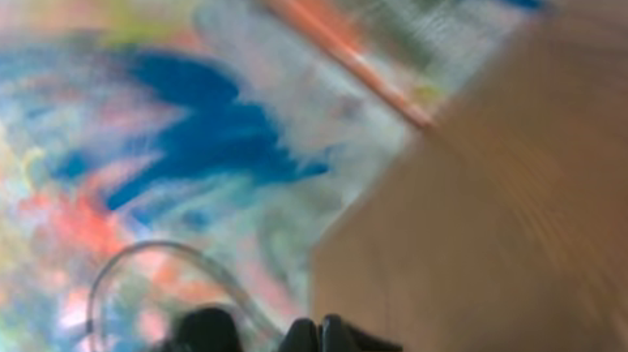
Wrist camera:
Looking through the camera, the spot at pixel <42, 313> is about 124.1 cm away.
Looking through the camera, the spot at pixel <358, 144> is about 97.9 cm away.
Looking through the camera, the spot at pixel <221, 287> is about 119.2 cm away.
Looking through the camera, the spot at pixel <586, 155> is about 51.1 cm away.
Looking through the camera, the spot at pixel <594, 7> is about 66.4 cm away.
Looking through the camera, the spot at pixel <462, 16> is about 83.9 cm away.
